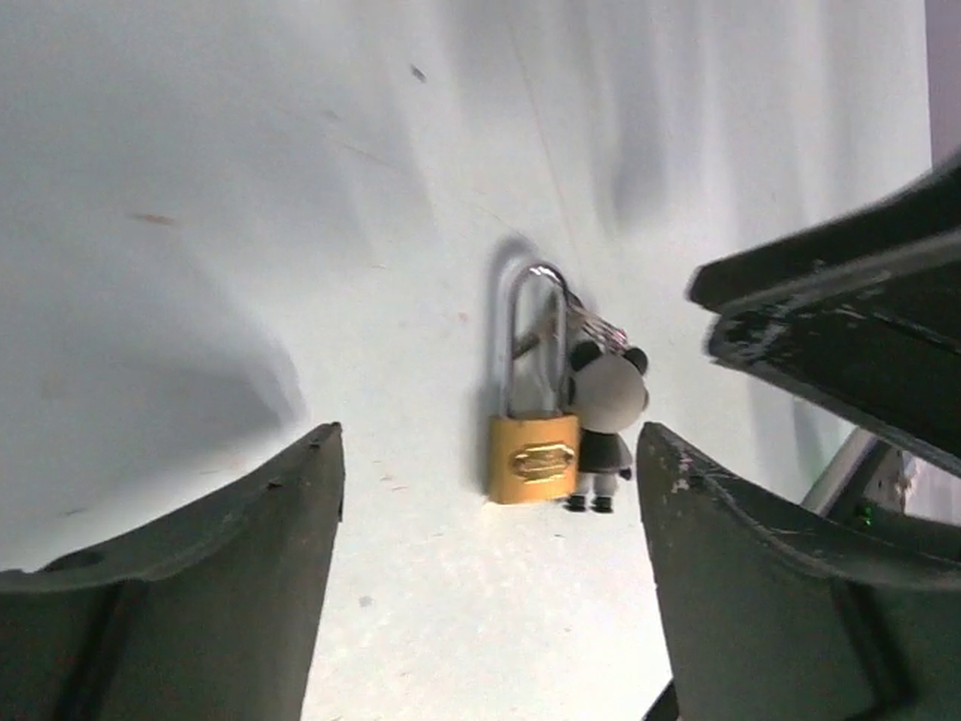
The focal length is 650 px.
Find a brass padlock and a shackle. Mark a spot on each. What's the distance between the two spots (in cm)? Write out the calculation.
Brass padlock: pixel (532, 439), depth ≈ 19.4 cm
Shackle: pixel (539, 269), depth ≈ 20.6 cm
Gap in the image plane ≈ 5.3 cm
Depth gap = 20.6 - 19.4 = 1.2 cm
Straight-line distance = sqrt(gap in the image plane^2 + depth gap^2) = sqrt(5.3^2 + 1.2^2) = 5.4 cm
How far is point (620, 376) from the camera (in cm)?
21.0
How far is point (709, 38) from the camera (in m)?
0.27
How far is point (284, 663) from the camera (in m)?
0.11
